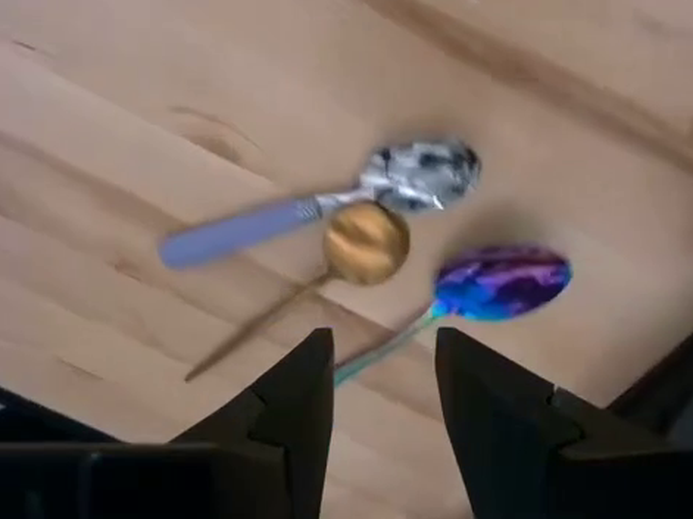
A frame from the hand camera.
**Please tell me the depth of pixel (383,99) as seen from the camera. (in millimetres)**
195mm

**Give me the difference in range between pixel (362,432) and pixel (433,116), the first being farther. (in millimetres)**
102mm

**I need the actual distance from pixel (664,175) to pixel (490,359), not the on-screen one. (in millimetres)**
152mm

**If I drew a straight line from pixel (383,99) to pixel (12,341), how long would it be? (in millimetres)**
290mm

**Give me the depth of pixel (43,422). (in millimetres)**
345mm

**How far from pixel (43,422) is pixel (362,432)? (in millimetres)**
237mm

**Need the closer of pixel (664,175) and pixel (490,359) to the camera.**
Pixel (490,359)

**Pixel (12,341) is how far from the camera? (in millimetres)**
313mm

